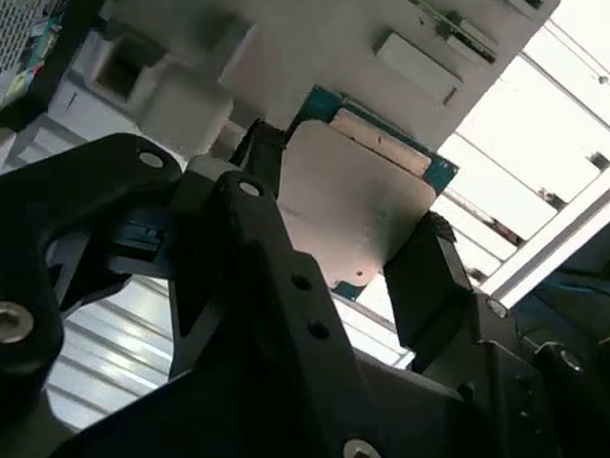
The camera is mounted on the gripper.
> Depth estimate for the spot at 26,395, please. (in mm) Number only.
62
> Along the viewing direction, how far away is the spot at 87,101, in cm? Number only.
35.4
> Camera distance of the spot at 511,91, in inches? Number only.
13.5
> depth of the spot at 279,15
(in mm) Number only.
317
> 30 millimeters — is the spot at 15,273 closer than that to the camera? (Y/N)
N
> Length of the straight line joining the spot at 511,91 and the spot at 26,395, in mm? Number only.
343
